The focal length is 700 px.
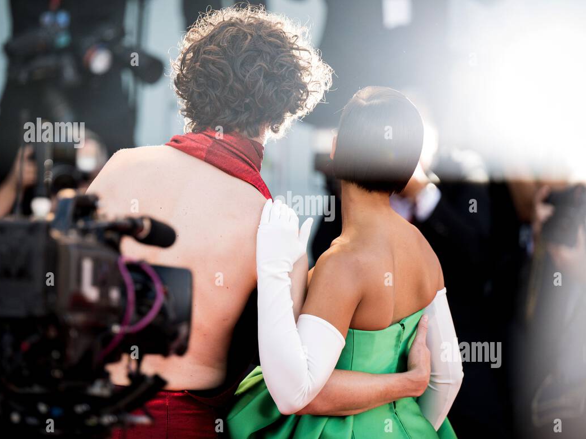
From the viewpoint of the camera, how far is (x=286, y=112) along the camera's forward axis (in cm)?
233

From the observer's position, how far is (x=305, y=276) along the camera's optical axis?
220cm

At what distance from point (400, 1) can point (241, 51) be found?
2.45 feet

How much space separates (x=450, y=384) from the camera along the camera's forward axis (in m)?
2.38

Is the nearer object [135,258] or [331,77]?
[135,258]

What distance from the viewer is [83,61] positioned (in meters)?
2.70

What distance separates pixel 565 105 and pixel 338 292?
1230mm

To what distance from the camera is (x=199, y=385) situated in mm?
2175

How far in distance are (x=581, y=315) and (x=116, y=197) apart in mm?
1795

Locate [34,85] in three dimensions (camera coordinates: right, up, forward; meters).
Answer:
(-0.96, 0.50, 2.63)

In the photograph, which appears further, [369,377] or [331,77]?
[331,77]

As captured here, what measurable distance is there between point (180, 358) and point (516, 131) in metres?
1.49

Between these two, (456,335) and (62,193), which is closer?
(62,193)

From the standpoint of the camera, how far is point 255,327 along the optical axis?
2.26 metres

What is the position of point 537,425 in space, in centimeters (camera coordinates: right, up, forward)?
(95, -80, 269)

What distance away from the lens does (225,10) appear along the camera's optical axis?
2476mm

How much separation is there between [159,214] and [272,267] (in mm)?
403

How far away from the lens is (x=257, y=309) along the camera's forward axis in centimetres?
220

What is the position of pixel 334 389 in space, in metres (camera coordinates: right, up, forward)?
(0.13, -0.52, 2.12)

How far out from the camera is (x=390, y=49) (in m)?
2.63

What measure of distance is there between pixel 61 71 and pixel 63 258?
1.06m
